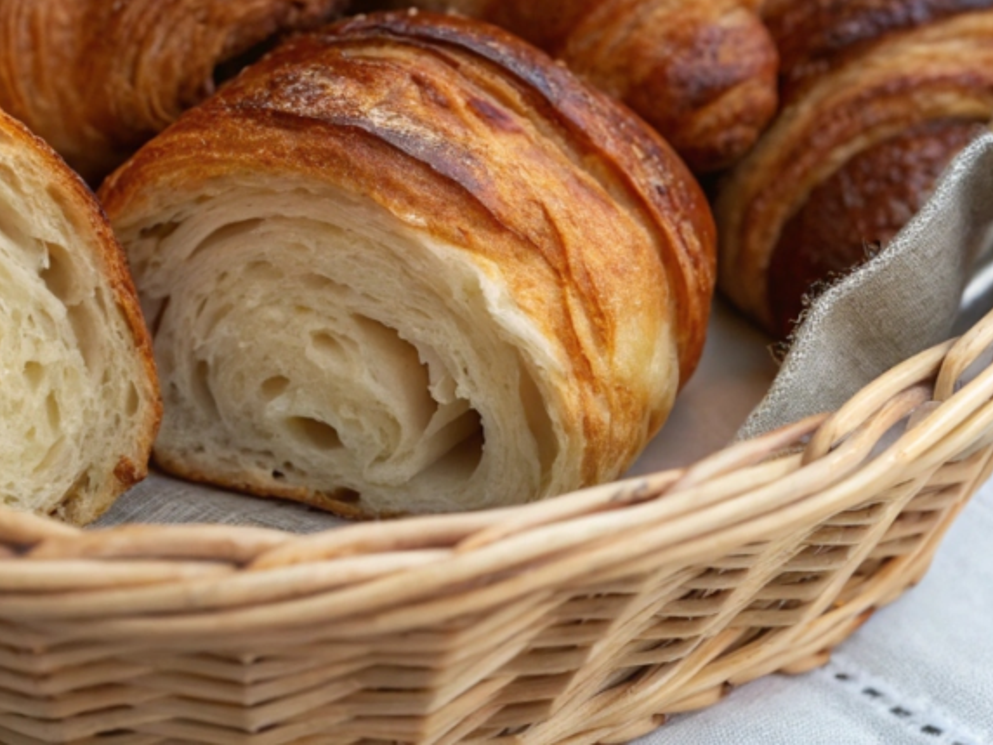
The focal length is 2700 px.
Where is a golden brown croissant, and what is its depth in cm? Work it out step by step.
Location: (410, 275)
Edges: (134, 264), (709, 285)
Size in the image = √((709 − 134)² + (285 − 264)²) = 575 px
Actual size ≈ 7.9 cm
Distance = focal length × actual size ÷ size in the image = 2700 × 7.9 ÷ 575 = 37.1 cm
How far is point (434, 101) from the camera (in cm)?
36.5
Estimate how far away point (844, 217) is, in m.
0.40
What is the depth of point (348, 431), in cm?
37.3
